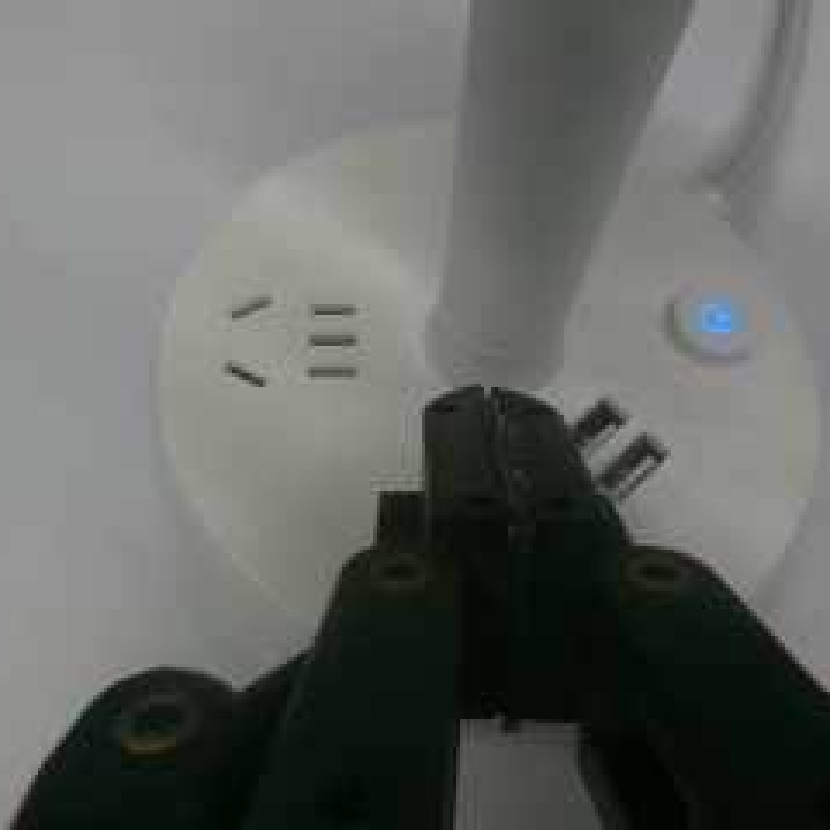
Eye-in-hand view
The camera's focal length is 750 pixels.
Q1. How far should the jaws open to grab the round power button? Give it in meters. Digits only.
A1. 0.016

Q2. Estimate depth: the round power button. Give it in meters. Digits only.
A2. 0.133

